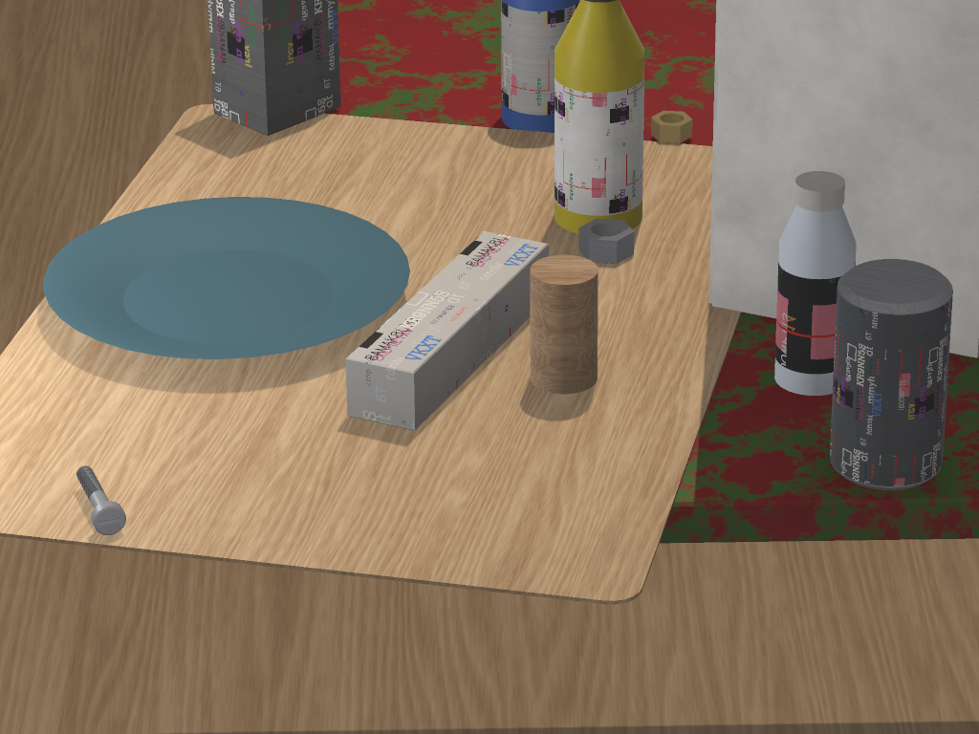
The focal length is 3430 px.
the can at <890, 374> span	0.13 m
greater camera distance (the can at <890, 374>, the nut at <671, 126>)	The nut
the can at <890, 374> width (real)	0.06 m
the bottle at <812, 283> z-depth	2.07 m
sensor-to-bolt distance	1.95 m
